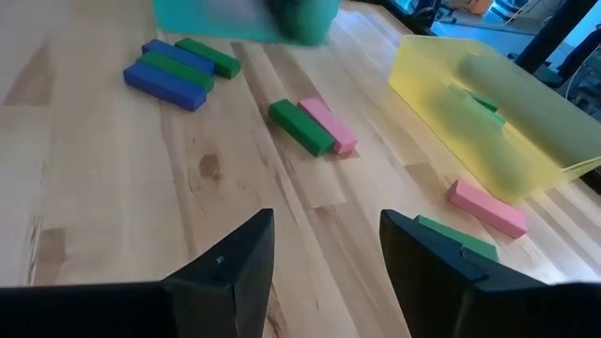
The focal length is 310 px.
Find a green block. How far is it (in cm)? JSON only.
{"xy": [286, 114], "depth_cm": 31.5}
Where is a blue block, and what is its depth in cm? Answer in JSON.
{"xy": [151, 80], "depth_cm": 29.3}
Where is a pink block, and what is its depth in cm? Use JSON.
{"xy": [468, 197], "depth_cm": 29.9}
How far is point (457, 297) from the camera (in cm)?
6.4
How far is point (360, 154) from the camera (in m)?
0.32
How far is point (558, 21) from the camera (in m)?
1.72
